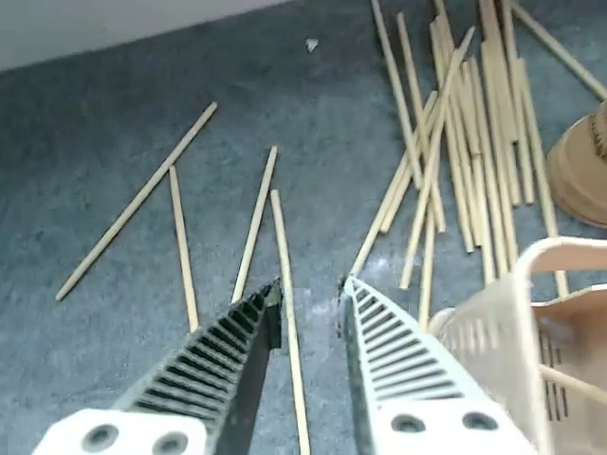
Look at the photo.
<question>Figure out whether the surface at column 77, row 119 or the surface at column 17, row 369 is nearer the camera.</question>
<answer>The surface at column 17, row 369 is closer to the camera.</answer>
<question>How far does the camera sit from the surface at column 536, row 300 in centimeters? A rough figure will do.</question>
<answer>I'd say 27 cm.</answer>
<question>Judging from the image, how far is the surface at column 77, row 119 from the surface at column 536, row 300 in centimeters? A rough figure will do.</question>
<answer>I'd say 34 cm.</answer>
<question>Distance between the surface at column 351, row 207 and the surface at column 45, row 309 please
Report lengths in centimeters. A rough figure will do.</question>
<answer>I'd say 21 cm.</answer>
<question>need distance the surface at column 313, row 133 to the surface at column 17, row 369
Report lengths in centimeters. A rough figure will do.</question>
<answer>The distance is about 24 cm.</answer>
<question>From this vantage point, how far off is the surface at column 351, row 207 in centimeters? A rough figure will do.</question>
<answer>Close to 29 cm.</answer>
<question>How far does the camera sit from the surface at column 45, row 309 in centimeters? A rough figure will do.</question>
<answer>Estimated at 28 cm.</answer>
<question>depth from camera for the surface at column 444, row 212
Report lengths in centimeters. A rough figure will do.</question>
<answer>Somewhere near 29 cm.</answer>
